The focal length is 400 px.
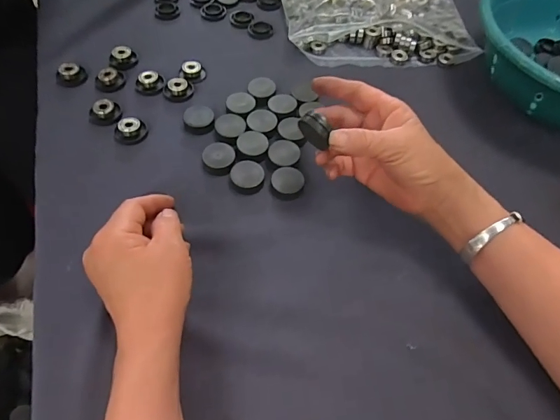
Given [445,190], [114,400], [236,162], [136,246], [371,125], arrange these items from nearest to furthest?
[114,400]
[136,246]
[445,190]
[371,125]
[236,162]

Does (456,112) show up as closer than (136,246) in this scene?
No

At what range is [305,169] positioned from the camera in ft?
1.334

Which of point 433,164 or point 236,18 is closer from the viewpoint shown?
point 433,164

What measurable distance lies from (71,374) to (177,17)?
1.552 feet

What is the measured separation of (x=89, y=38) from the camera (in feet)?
1.735

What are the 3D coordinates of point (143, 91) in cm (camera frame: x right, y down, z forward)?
(-15.7, -13.8, 46.9)

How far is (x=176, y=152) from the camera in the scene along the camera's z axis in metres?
0.423

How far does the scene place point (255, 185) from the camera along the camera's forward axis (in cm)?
39.5

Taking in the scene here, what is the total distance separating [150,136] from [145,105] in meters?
0.051

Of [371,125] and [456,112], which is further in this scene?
[456,112]

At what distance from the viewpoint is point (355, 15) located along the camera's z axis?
0.537 meters

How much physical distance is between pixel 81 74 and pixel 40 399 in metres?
0.358

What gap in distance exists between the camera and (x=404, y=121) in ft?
1.059

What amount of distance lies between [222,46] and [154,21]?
0.114 metres

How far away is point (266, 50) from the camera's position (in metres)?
0.524

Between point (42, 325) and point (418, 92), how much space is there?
46.7 cm

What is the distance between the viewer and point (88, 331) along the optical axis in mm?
317

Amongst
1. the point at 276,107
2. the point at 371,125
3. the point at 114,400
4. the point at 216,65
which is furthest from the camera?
the point at 216,65

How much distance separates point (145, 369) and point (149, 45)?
0.428m

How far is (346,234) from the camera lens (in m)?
0.370

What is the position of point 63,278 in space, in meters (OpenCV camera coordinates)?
(-0.175, 0.055, 0.334)

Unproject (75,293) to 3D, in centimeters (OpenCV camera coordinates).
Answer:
(-16.1, 6.6, 32.7)
